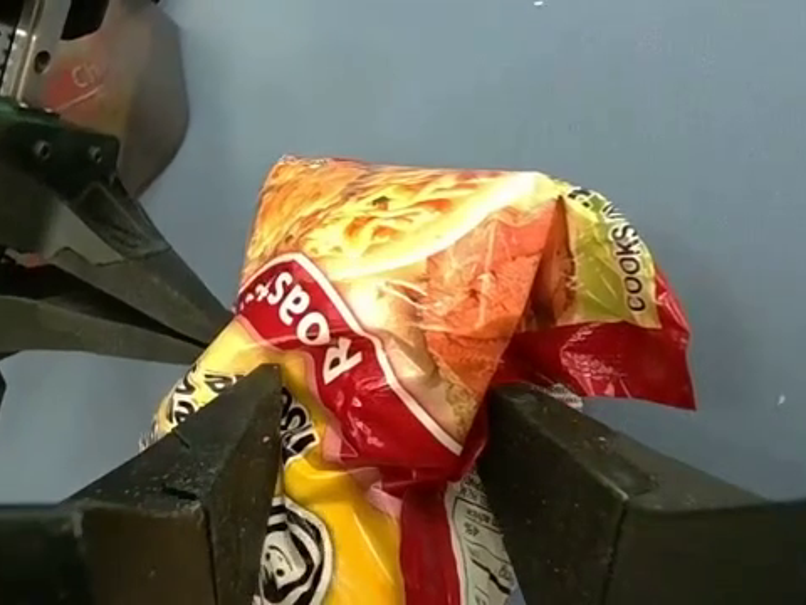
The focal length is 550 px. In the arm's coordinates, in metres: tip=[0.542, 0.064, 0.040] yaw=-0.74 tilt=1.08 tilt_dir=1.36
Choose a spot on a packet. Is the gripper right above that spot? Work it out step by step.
Packet: pixel (445, 283)
Where the gripper would land: (388, 390)
Gap right in the image ~ 0.024 m
Gap up in the image ~ 0.009 m
Image right, in the arm's axes = (cos(yaw), sin(yaw)) = (cos(-0.74), sin(-0.74)) = (0.738, -0.674)
Image up, in the arm's axes = (-sin(yaw), cos(yaw)) = (0.674, 0.738)
Move = gap right * image right + gap up * image up = 0.024 * (0.738, -0.674) + 0.009 * (0.674, 0.738) = (0.024, -0.010) m
New position = tip + move = (0.542, 0.064) + (0.024, -0.010) = (0.566, 0.054) m
Distance to move = sqrt(0.024**2 + (-0.010)**2) = 0.026 m
Lined up (within 0.02 m)? 0.026 >= 0.02, so no
